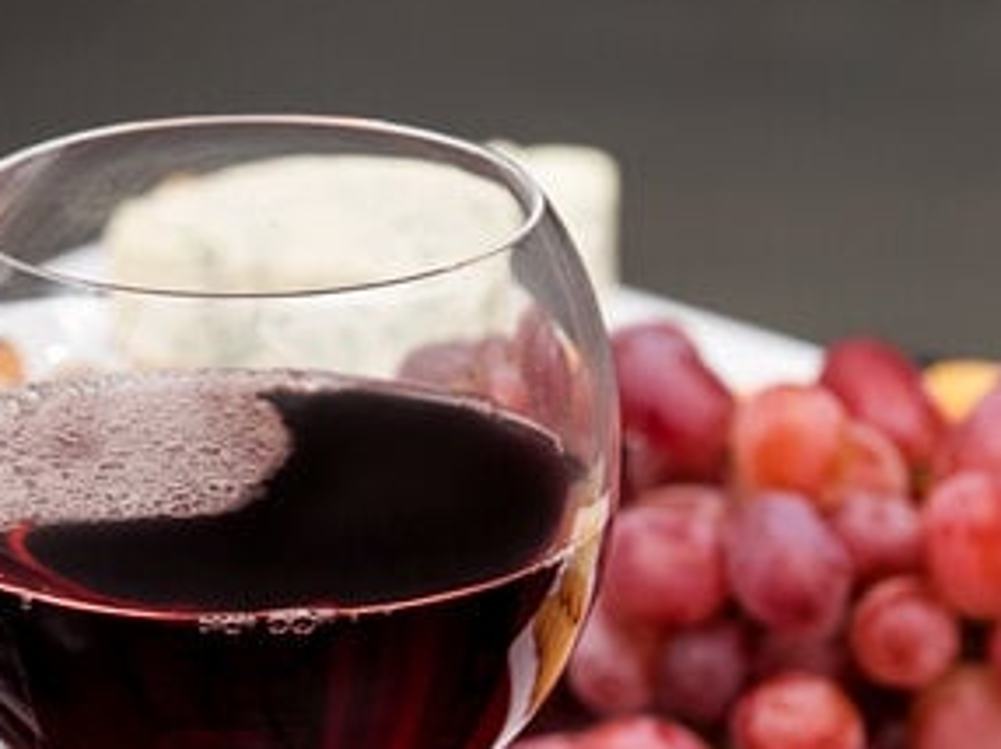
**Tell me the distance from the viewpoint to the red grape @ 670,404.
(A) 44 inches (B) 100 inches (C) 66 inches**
A

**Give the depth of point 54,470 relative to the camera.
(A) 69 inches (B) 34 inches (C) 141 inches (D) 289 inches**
B

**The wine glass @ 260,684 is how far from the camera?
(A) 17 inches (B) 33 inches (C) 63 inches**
B

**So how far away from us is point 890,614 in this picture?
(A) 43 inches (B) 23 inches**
A

